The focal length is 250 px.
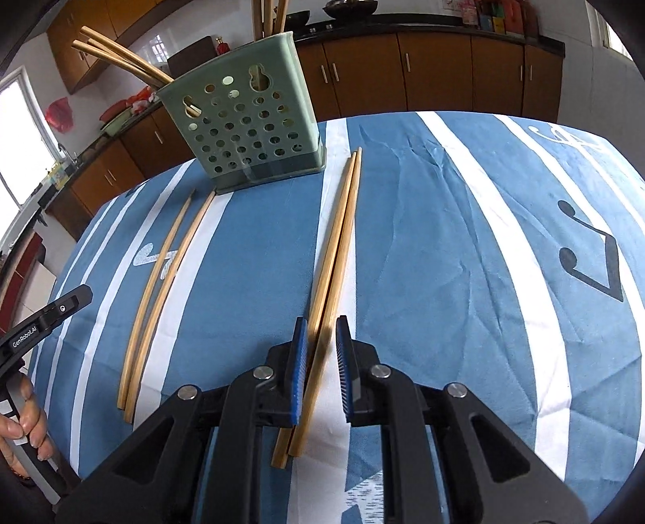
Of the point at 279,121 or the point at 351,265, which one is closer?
the point at 351,265

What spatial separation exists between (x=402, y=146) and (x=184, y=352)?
276mm

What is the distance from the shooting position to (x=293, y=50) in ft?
0.503

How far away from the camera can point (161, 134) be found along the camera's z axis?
1219 mm

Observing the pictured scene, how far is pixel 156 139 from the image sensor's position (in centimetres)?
124.4

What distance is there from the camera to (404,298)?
0.451 ft

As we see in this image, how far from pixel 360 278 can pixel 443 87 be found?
140.2 centimetres

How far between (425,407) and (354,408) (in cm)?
2.3

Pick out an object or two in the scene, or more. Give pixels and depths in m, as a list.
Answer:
- green perforated utensil holder (250,133): 0.203 m

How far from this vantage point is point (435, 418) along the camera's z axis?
6.2 centimetres

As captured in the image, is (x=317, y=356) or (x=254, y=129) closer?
(x=317, y=356)

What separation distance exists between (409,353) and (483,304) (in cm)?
5.4

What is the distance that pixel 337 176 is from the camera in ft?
0.742

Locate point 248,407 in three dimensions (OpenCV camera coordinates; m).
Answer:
(-0.021, 0.042, 0.060)

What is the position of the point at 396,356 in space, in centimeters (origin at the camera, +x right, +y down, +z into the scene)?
(3.9, 4.9, 11.9)

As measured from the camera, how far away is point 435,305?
130 millimetres

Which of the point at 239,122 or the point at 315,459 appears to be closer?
the point at 315,459

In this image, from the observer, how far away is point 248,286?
6.68 inches
